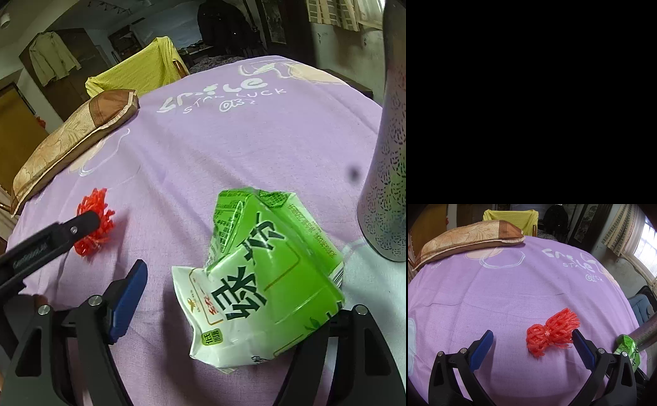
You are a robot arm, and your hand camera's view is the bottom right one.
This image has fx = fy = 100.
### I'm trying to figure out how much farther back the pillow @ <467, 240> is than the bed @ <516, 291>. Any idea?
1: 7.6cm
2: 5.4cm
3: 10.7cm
2

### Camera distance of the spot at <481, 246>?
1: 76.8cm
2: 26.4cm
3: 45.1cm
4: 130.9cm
2

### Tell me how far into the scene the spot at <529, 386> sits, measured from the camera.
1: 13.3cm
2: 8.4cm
2

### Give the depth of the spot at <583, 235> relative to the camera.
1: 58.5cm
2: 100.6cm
2

